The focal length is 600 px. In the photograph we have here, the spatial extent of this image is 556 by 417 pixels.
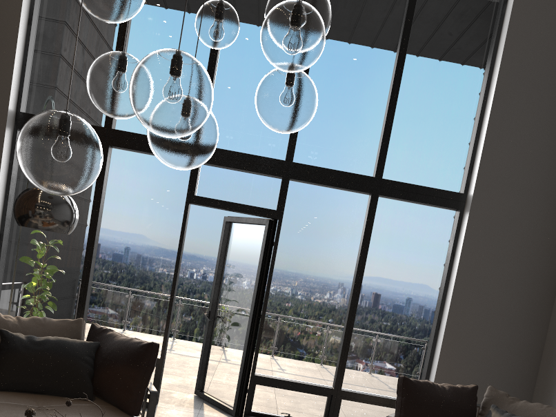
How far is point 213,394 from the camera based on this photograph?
20.1ft

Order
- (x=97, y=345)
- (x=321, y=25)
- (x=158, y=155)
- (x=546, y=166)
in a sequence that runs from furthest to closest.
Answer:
(x=546, y=166) → (x=97, y=345) → (x=158, y=155) → (x=321, y=25)

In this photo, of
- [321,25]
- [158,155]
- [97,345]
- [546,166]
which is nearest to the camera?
[321,25]

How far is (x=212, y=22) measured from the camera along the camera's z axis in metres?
2.34

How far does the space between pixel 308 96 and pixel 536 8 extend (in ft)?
14.4

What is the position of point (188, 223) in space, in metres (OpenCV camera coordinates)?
(-3.43, 0.57, 23.45)

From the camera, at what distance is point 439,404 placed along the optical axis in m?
4.37

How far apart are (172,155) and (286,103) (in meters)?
0.50

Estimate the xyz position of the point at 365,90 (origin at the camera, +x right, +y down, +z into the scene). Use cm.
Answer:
(82, -109, 604)

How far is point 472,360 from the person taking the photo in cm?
557

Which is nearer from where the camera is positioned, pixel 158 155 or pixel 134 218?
pixel 158 155

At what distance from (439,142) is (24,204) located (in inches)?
163

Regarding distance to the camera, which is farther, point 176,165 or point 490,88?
point 490,88

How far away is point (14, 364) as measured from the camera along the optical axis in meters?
3.78

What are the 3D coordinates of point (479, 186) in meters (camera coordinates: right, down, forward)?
(1.85, -0.19, 5.72)

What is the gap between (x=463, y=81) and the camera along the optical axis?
20.0 ft

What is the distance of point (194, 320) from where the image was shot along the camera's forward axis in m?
10.3

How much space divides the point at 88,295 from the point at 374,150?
3.08 meters

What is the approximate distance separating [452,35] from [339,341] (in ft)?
10.0

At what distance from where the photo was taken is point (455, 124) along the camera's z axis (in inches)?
238

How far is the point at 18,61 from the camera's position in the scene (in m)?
5.78

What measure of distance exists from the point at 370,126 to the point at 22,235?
137 inches

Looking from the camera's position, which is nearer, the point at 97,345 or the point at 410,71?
the point at 97,345
